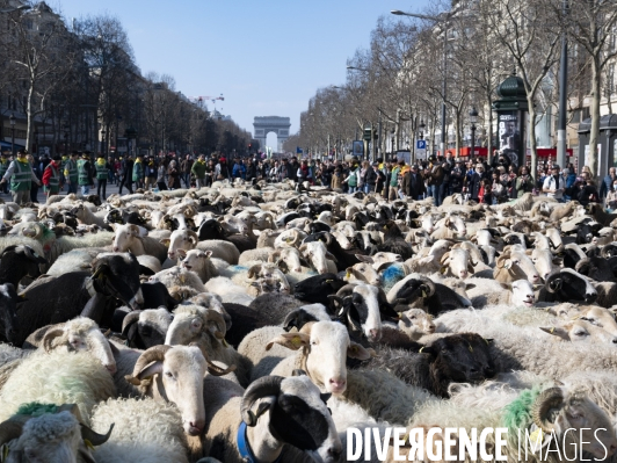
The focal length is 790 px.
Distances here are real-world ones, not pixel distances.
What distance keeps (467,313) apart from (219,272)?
154 inches

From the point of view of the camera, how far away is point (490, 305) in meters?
8.10

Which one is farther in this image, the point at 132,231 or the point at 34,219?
the point at 34,219

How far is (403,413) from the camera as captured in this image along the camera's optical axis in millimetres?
4936

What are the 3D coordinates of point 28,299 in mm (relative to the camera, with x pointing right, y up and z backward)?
(-2548, -623, -7142)

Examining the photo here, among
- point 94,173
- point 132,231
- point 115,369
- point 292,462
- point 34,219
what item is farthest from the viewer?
point 94,173

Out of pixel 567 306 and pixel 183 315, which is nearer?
pixel 183 315

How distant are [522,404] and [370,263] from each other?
6.28 metres

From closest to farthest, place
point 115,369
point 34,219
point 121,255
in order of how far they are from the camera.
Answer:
1. point 115,369
2. point 121,255
3. point 34,219

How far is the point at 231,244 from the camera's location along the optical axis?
1200 centimetres

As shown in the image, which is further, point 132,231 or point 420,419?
point 132,231

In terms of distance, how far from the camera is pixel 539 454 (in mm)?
3977

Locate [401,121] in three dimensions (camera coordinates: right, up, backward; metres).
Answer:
(6.91, 8.15, -58.36)

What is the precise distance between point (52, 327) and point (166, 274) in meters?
2.67

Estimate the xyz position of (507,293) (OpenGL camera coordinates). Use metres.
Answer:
(2.15, -0.66, -8.54)

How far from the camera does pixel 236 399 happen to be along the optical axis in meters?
4.75

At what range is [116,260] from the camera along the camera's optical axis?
7.05 metres

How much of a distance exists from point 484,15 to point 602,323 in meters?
22.7

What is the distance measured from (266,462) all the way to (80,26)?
57.7 metres

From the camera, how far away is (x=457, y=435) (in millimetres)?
4055

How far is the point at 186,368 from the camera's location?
472 cm

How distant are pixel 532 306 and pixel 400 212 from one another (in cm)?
992

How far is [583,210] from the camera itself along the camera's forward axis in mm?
16357
